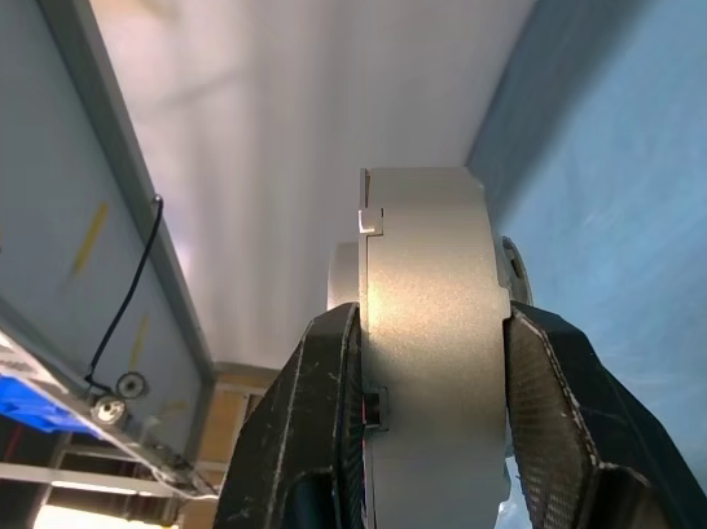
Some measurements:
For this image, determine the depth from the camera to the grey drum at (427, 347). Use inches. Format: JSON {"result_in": 3.4}
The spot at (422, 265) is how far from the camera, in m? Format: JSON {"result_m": 0.093}
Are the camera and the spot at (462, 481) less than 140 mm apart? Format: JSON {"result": true}
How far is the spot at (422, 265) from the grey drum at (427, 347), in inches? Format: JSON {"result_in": 0.6}
